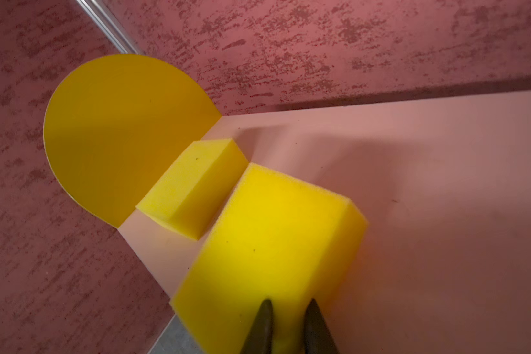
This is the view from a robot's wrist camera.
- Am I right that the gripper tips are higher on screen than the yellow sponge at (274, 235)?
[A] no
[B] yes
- A
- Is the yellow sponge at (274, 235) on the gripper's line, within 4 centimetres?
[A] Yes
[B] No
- A
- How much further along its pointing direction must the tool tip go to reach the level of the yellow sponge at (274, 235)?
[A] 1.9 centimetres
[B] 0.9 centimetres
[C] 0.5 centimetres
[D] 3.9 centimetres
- A
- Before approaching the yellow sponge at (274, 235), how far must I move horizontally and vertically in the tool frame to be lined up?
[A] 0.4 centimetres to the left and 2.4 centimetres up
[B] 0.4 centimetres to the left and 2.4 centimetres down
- A
